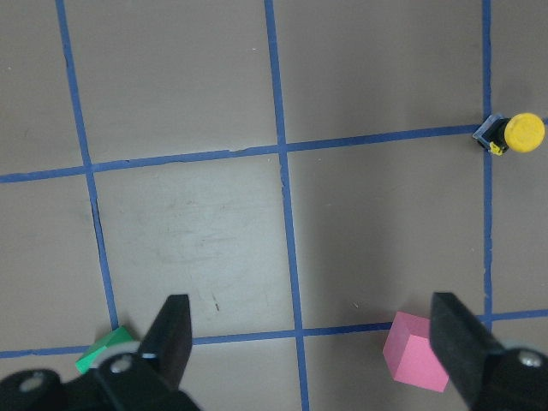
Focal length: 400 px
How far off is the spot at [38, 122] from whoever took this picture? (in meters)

Approximately 0.477 meters

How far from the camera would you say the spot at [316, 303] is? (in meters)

Approximately 0.506 meters

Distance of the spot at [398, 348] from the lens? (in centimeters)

Approximately 46.9 centimeters

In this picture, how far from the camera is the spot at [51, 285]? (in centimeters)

Approximately 51.3 centimeters

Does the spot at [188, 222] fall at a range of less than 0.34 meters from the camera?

No

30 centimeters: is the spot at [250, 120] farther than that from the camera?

Yes

